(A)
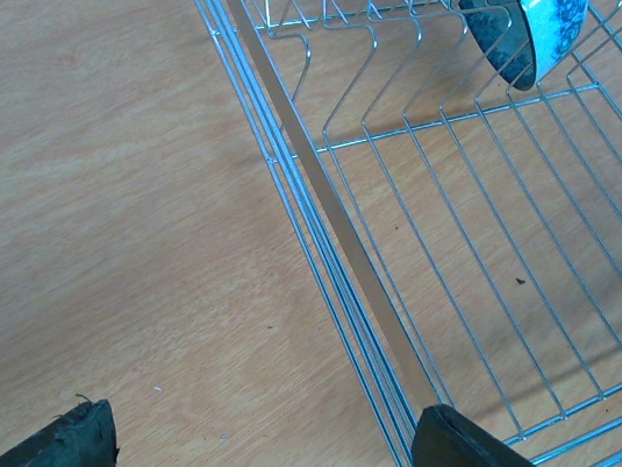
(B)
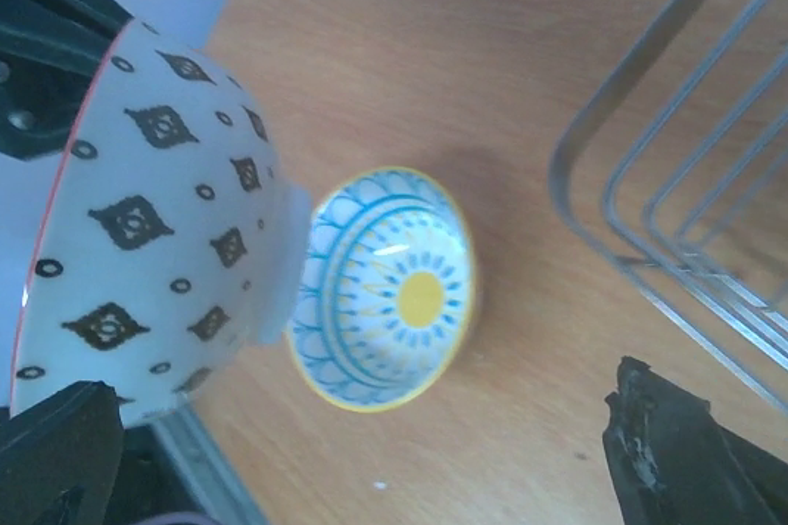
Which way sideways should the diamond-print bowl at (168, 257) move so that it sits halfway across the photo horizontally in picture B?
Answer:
Right
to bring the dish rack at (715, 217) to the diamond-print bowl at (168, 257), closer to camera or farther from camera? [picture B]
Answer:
Closer
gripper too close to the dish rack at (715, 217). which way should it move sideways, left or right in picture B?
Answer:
Left
